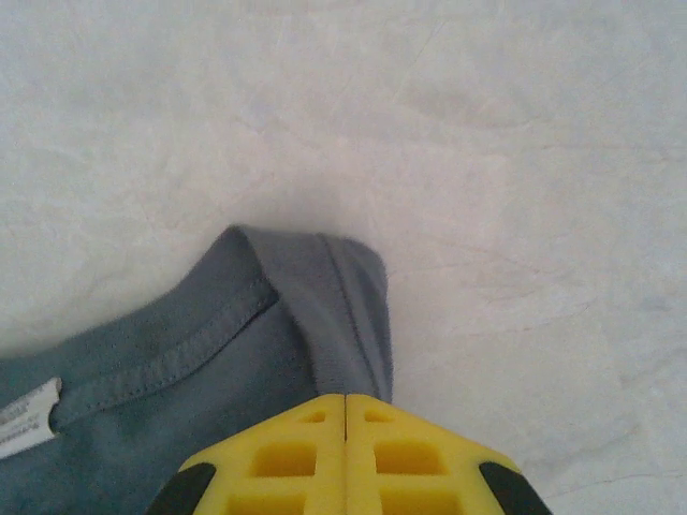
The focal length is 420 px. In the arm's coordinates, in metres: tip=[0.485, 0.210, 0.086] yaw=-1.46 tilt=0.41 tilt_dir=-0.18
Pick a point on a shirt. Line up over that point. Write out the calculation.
Shirt: at (215, 365)
Going straight down, the gripper lands at: (329, 365)
Offset right in the image ≈ -0.038 m
Offset up in the image ≈ -0.003 m
Image right, in the arm's axes = (cos(yaw), sin(yaw)) = (cos(-1.46), sin(-1.46)) = (0.111, -0.994)
Image up, in the arm's axes = (-sin(yaw), cos(yaw)) = (0.994, 0.111)
Move = offset right × image right + offset up × image up = -0.038 × (0.111, -0.994) + (-0.003) × (0.994, 0.111) = (-0.007, 0.037) m
Target = tip + move = (0.485, 0.210) + (-0.007, 0.037) = (0.478, 0.247) m
Distance to move = √((-0.007)² + 0.037²) = 0.038 m
Lined up before the move (within 0.02 m)? 0.038 ≥ 0.02, so no
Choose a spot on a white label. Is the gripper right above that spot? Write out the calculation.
White label: at (24, 413)
Going straight down, the gripper lands at: (329, 365)
Offset right in the image ≈ -0.096 m
Offset up in the image ≈ -0.014 m
Image right, in the arm's axes = (cos(yaw), sin(yaw)) = (cos(-1.46), sin(-1.46)) = (0.111, -0.994)
Image up, in the arm's axes = (-sin(yaw), cos(yaw)) = (0.994, 0.111)
Move = offset right × image right + offset up × image up = -0.096 × (0.111, -0.994) + (-0.014) × (0.994, 0.111) = (-0.025, 0.094) m
Target = tip + move = (0.485, 0.210) + (-0.025, 0.094) = (0.460, 0.304) m
Distance to move = √((-0.025)² + 0.094²) = 0.097 m
Lined up (within 0.02 m)? 0.097 ≥ 0.02, so no
